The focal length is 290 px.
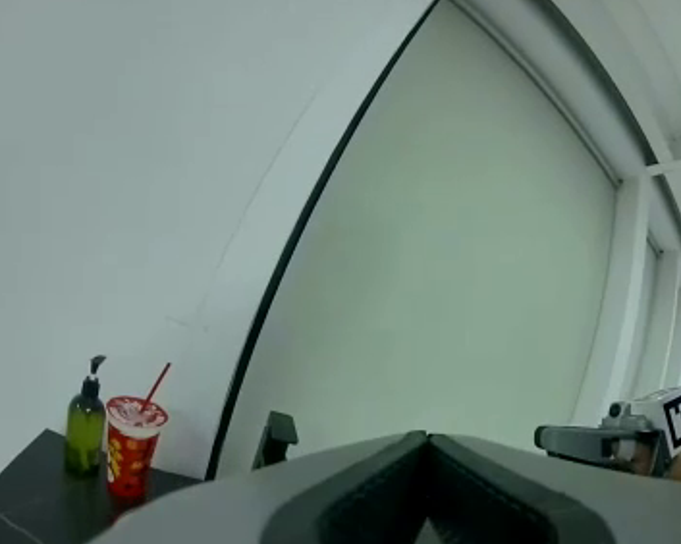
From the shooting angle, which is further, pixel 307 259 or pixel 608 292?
pixel 608 292

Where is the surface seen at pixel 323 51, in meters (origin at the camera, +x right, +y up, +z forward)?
(-0.065, 0.509, 0.612)

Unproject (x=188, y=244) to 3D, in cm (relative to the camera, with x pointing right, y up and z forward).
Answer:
(-27.6, 5.2, 53.0)

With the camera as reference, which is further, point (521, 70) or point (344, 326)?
point (521, 70)

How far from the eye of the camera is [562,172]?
1058 mm

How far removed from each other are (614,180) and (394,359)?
171.7 centimetres

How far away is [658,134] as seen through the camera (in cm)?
89.2

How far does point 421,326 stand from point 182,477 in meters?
0.678

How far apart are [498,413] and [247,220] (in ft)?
3.336

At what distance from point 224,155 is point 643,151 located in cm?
207.9

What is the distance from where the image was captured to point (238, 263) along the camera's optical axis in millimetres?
554

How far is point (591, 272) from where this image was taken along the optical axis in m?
1.102

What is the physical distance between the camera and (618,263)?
3.639 ft

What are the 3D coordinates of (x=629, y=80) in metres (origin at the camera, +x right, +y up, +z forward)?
(1.257, 0.964, 0.805)

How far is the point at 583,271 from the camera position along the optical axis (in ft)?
3.538

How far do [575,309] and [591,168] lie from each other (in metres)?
0.798

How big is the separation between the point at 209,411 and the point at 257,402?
0.586 ft

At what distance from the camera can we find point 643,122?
911 millimetres

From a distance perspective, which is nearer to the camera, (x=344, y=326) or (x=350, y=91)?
(x=350, y=91)

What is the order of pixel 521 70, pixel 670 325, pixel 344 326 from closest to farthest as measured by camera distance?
pixel 344 326, pixel 521 70, pixel 670 325

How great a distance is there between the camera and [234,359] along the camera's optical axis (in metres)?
0.541

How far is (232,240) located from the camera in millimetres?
552

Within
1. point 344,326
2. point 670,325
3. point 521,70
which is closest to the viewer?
point 344,326
